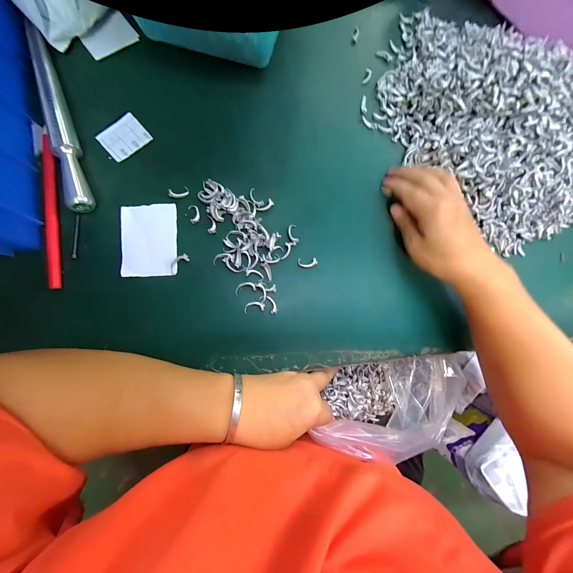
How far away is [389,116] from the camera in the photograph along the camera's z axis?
0.305 meters

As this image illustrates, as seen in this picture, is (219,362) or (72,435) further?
(219,362)

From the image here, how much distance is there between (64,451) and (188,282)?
0.507ft

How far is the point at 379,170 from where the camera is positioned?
0.295m

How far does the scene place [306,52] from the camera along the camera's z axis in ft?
0.982

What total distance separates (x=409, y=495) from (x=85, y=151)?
43.0 cm

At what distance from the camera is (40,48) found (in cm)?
24.4

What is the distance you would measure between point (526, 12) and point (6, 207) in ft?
2.139

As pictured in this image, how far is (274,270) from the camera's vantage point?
264 mm

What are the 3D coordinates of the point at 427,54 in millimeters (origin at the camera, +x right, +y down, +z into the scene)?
(179, -296, 308)

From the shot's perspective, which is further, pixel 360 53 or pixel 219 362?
pixel 360 53

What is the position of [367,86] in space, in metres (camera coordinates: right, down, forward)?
(0.104, -0.255, 0.307)

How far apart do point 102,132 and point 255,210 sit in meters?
0.179

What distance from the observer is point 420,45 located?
31.7 cm

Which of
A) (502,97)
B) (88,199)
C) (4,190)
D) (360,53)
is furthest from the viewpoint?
(360,53)

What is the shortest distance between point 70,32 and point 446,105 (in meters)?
0.411

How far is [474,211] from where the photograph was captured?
0.294m

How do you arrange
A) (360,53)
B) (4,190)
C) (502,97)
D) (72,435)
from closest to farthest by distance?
1. (72,435)
2. (4,190)
3. (502,97)
4. (360,53)

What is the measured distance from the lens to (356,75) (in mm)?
307

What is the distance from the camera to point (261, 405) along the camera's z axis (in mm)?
206

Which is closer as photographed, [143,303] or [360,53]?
[143,303]

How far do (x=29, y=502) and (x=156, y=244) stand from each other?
0.200 meters

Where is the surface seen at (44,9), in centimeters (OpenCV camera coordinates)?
(-23.4, -26.8, 23.4)
